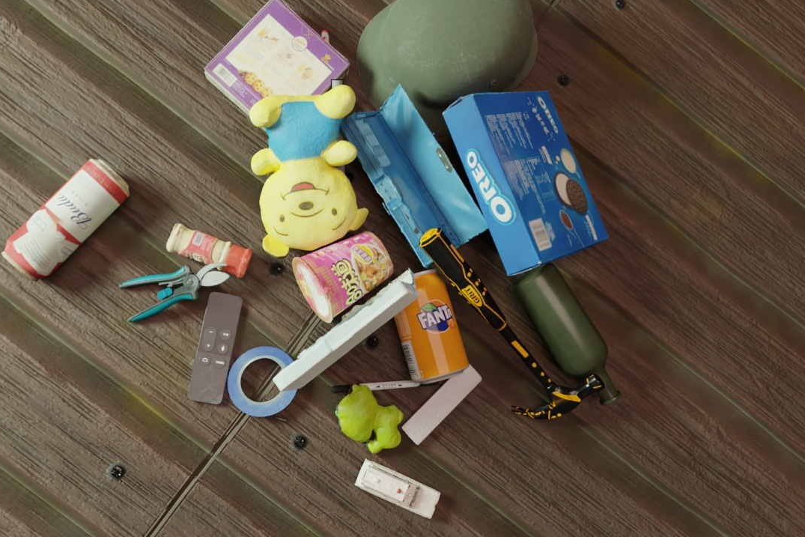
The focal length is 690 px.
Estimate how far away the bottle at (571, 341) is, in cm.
95.5
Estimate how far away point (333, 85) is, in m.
0.94
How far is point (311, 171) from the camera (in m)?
0.87
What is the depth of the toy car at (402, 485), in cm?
90.7
